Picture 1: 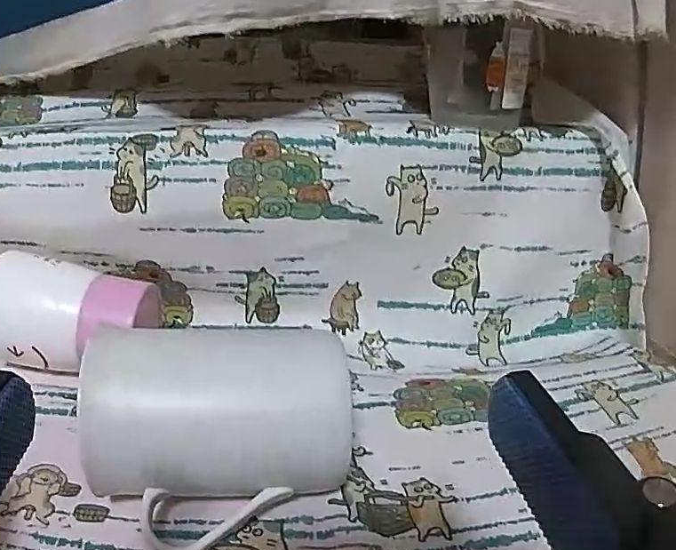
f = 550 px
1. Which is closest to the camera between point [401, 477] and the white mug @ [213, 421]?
the white mug @ [213, 421]
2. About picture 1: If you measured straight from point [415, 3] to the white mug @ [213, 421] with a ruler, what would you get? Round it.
12 inches
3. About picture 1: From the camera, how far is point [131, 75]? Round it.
19 inches
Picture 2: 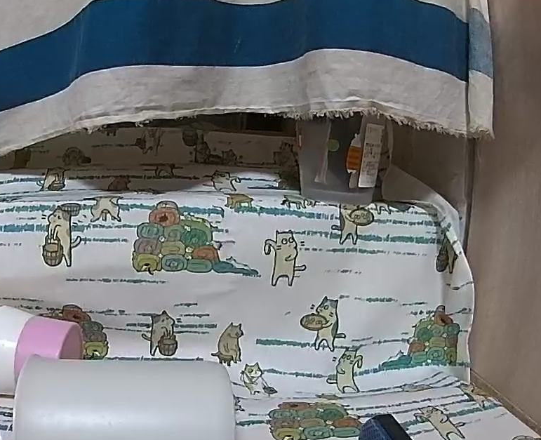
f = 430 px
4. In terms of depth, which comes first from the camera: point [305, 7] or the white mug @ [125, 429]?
the white mug @ [125, 429]
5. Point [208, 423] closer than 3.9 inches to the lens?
no
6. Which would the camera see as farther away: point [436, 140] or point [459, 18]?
point [436, 140]
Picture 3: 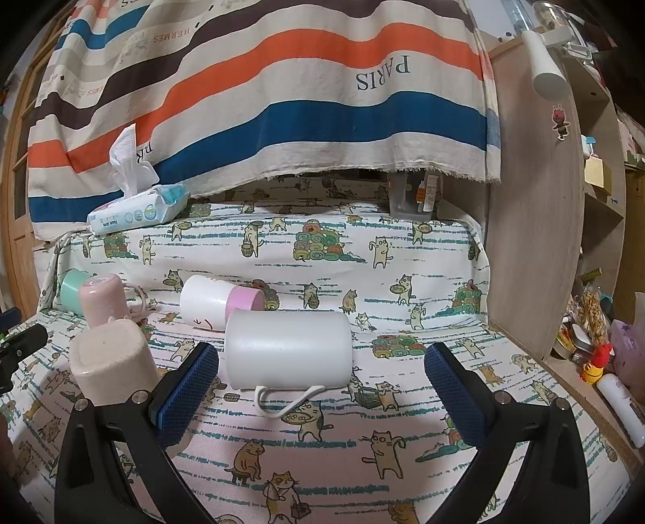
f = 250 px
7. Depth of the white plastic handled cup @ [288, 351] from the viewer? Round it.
8 inches
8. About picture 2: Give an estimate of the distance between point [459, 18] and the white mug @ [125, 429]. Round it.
17 inches
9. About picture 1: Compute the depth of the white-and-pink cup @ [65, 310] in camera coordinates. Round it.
12 inches
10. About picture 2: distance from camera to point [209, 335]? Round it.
16 inches
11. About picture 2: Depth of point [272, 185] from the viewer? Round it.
19 inches
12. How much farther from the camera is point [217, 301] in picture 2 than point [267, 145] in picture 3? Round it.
3 inches
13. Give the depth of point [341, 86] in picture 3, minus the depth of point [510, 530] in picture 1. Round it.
3 inches
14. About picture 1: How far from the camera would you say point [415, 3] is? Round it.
14 inches
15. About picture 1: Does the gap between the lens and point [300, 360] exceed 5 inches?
yes
